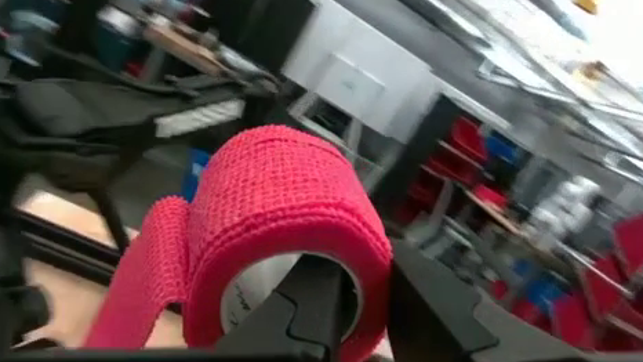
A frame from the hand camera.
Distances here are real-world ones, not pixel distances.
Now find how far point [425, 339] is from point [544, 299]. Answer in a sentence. I'd say 3.47 m.
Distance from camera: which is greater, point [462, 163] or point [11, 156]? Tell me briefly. Point [462, 163], I'd say.
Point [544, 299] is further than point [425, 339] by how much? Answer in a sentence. That's about 3.01 m.
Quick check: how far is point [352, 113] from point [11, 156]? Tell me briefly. Roughly 4.79 m.
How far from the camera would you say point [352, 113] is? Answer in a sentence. Its depth is about 4.95 m.
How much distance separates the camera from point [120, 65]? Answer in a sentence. I'd say 2.20 m.
